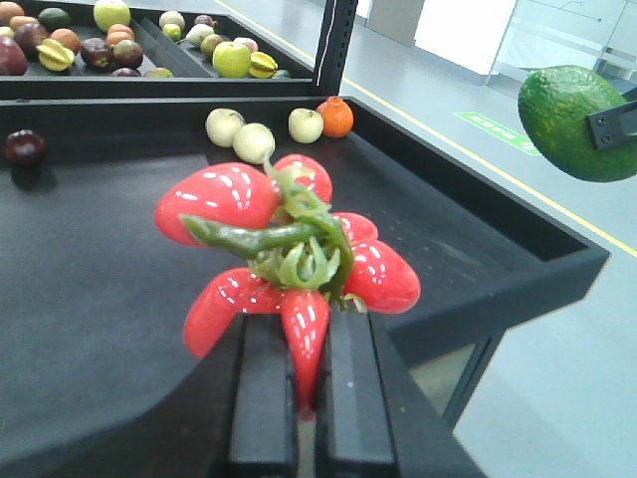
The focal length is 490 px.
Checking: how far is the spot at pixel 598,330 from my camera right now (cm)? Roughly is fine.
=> 187 centimeters.
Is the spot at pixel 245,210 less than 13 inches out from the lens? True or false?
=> true
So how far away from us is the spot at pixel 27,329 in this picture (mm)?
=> It's roughly 546 millimeters from the lens.
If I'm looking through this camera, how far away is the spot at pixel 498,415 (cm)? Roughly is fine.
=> 145 centimeters.
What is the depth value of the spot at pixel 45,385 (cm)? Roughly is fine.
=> Approximately 49 centimeters.
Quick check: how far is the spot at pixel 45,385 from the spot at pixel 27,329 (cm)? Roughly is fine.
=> roughly 9 centimeters
